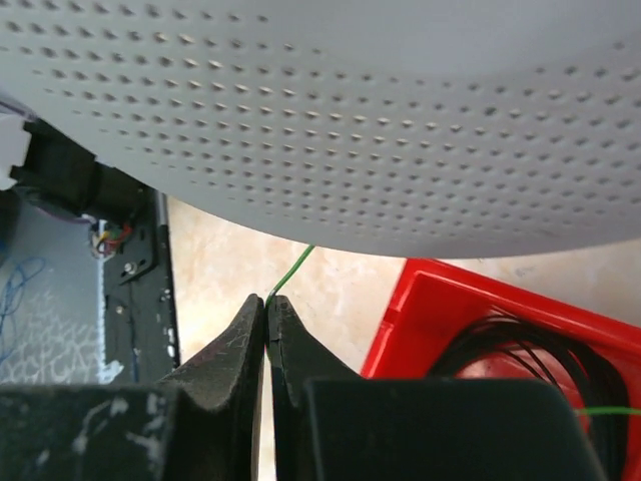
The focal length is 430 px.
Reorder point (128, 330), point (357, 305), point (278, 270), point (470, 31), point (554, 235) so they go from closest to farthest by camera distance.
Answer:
point (470, 31) < point (554, 235) < point (357, 305) < point (278, 270) < point (128, 330)

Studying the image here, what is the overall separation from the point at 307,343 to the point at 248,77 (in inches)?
2.28

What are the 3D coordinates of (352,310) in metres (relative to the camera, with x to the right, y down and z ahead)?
(0.023, 0.052, 0.327)

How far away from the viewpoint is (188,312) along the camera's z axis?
425 millimetres

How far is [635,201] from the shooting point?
0.309 ft

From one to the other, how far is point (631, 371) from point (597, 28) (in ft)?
0.563

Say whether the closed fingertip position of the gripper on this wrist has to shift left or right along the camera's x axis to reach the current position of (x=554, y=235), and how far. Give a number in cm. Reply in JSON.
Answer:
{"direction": "right", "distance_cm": 7.2}

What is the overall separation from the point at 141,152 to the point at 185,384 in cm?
5.2

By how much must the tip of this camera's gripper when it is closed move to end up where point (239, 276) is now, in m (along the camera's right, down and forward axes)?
(-0.058, 0.012, 0.251)

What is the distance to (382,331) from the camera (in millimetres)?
225

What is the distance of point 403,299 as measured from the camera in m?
0.223

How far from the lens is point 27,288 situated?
0.632m

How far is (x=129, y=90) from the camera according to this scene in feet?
0.259

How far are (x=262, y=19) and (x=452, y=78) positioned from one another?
3.2cm

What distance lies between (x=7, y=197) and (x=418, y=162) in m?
0.905

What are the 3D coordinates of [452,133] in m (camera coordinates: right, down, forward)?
(0.024, -0.020, 0.082)

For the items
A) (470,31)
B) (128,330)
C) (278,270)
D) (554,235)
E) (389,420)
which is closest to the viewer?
(389,420)

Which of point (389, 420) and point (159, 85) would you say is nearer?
point (389, 420)

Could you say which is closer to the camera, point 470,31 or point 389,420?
point 389,420

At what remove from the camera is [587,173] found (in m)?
0.088

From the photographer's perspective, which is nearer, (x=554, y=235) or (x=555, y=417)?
(x=555, y=417)

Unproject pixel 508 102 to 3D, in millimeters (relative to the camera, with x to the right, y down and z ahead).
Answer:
(31, -23, 76)

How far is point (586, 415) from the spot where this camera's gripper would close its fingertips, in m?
0.149

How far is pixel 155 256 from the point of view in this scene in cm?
47.1

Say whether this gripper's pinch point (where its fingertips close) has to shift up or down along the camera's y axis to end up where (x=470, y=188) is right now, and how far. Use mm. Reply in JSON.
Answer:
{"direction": "up", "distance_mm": 32}

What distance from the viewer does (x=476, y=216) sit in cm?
10.1

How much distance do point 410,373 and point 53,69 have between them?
0.760 ft
